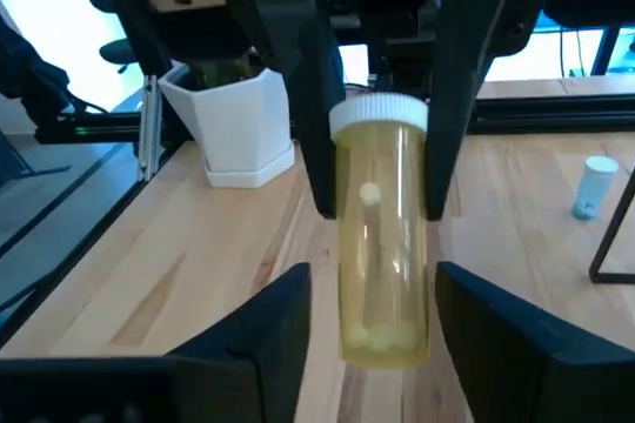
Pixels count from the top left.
To face the yellow bottle at 379,119 head-on, the hand should translate 0.0 in left and 1.7 in up.
The fingertips would draw even with the yellow bottle at 379,119 after a forward move of 0.3 in.
